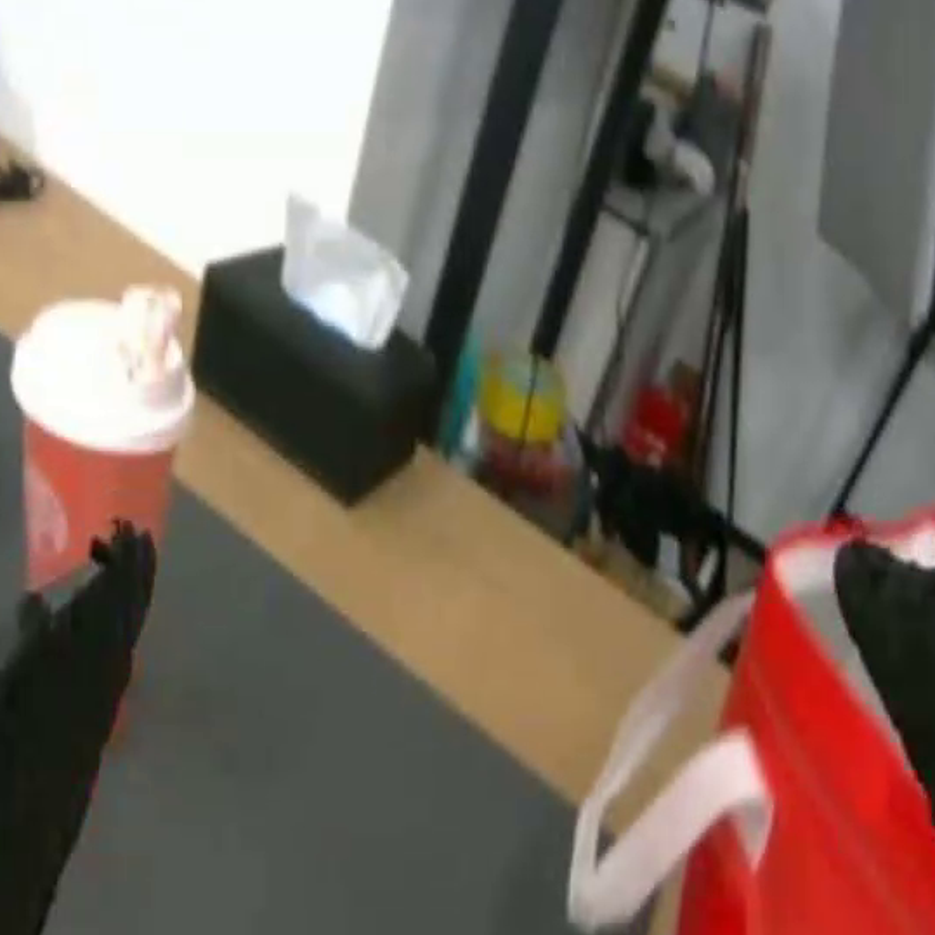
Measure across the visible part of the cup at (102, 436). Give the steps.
Real span ≈ 7.6 cm
Endpoints: (25, 443), (184, 430)
Apparent span = √((184 − 25)² + (443 − 430)²) = 160 px
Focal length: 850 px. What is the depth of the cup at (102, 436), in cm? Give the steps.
Depth = focal length × real span / apparent span = 850 × 7.6 / 160 = 40.4 cm
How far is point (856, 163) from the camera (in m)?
1.30
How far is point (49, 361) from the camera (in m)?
0.41
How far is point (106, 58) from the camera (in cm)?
93.0
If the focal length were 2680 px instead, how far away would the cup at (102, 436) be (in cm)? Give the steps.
Depth = focal length × real span / apparent span = 2680 × 7.6 / 160 = 127.3 cm
